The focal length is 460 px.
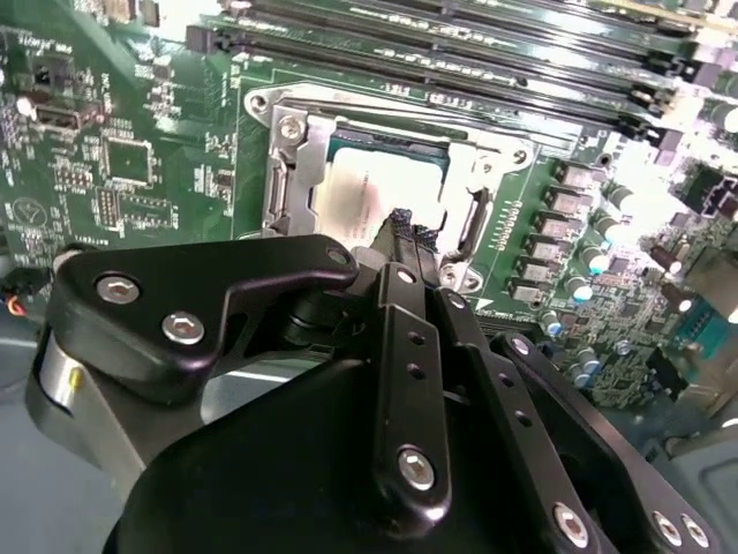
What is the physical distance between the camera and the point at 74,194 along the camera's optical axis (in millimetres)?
172

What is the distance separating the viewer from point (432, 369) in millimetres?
85

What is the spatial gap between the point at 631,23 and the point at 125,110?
168mm

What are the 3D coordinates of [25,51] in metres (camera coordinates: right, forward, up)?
(-0.110, 0.146, 0.072)

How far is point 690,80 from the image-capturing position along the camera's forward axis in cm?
13.7

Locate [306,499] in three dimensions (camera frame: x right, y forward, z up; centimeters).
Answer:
(-0.8, 6.0, -2.9)

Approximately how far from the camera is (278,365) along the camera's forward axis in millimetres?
215

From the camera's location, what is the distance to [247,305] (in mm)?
91

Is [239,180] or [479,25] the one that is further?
[239,180]

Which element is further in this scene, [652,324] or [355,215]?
[652,324]

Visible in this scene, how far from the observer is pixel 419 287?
0.121m

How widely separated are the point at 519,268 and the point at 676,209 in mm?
64

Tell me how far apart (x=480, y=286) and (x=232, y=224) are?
105 mm

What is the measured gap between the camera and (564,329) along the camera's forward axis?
0.687 feet

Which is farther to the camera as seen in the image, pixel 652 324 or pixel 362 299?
pixel 652 324

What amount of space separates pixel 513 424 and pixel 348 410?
0.029m

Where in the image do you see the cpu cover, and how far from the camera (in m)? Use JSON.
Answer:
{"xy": [287, 172], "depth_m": 0.162}

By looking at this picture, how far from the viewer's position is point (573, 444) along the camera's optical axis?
0.314 feet
